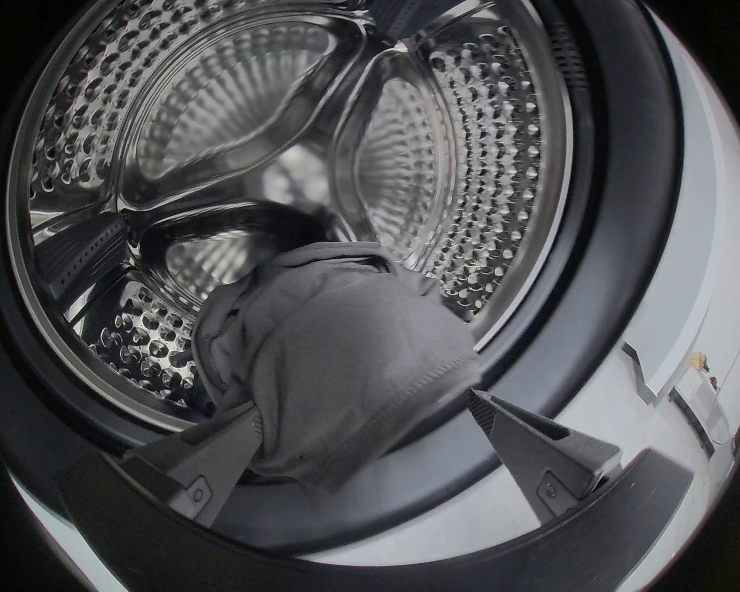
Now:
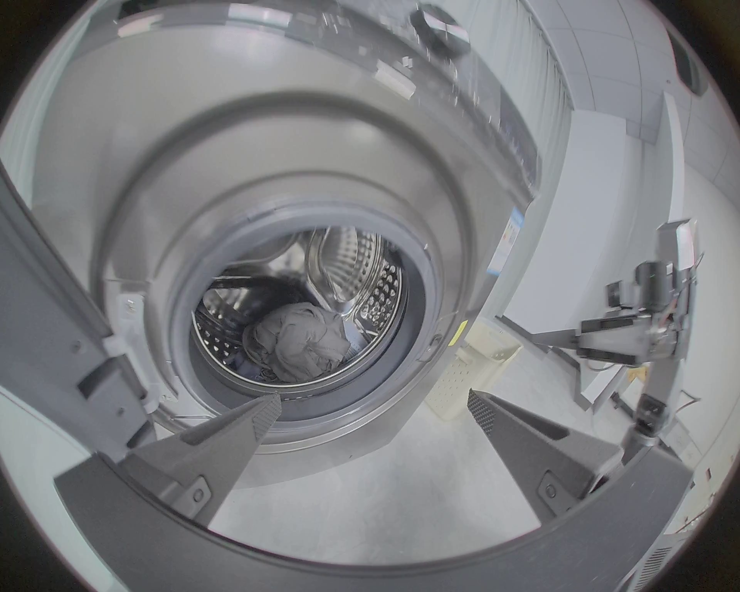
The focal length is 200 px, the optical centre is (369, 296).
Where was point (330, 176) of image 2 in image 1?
out of view
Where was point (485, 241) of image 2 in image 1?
out of view
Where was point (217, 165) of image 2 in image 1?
out of view
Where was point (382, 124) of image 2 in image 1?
out of view
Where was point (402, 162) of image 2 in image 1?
out of view
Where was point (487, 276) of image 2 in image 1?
out of view
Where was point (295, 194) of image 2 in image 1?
out of view
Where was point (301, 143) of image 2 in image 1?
out of view
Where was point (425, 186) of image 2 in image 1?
out of view
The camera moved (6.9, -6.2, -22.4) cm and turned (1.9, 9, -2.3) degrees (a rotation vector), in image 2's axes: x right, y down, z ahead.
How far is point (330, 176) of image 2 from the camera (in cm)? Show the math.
In image 1: out of view, so can't triangulate
Estimated depth ≈ 13.1 cm
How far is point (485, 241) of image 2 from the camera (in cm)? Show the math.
In image 1: out of view, so can't triangulate
Estimated depth ≈ 24.7 cm
